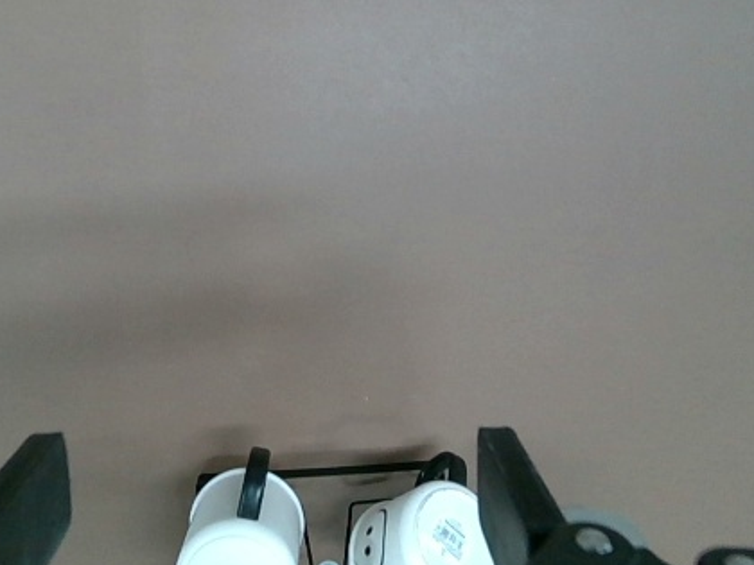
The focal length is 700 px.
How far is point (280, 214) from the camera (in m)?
0.62
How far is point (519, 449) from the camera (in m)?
0.14
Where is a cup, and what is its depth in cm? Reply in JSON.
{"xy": [237, 564], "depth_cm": 47.5}
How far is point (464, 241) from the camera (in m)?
0.62
